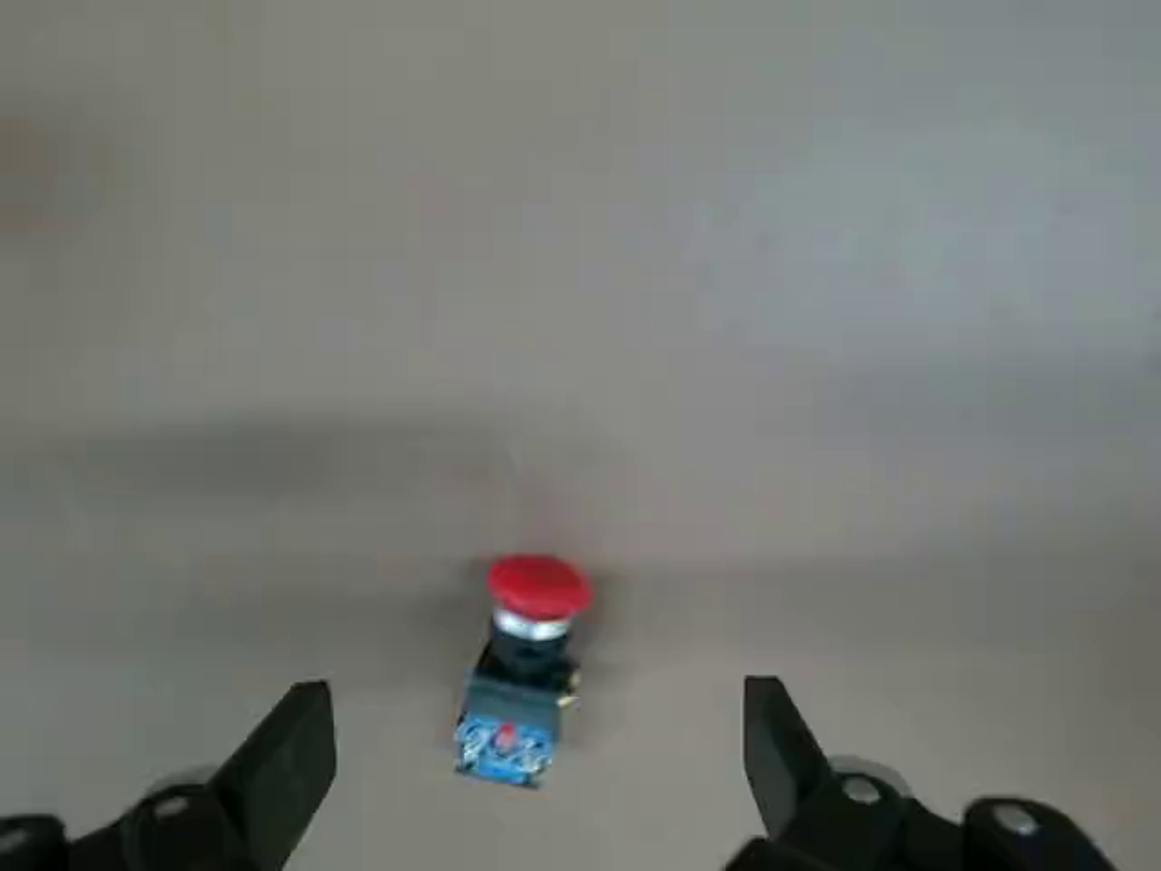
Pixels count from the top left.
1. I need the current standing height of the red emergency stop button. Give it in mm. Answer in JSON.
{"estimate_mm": 28}
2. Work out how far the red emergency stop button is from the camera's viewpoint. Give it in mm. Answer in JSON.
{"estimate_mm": 248}
